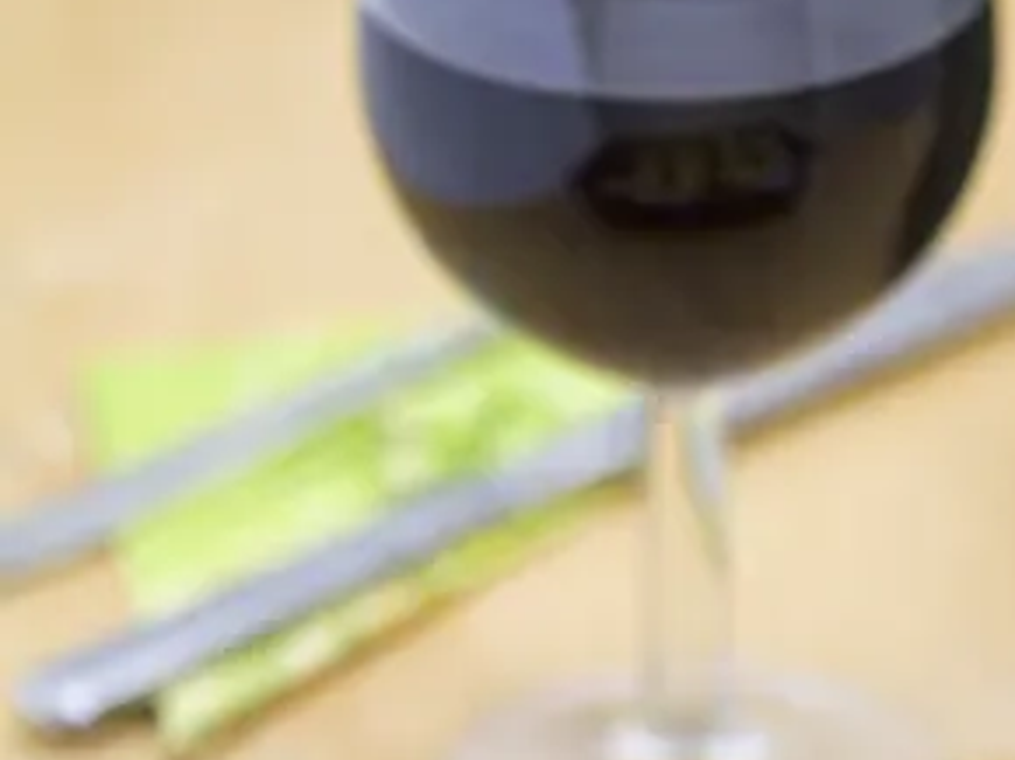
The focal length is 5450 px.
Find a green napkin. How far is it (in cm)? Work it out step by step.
Location: (323, 492)
Edges: (127, 569), (610, 380)
Apparent span = sqrt((610 - 127)**2 + (569 - 380)**2) = 519 px
Real span ~ 7.2 cm
Depth = focal length * real span / apparent span = 5450 * 7.2 / 519 = 75.6 cm
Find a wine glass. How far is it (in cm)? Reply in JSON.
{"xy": [677, 236], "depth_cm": 65.1}
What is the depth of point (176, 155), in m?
0.841
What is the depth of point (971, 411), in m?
0.771
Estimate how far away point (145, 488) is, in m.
0.743
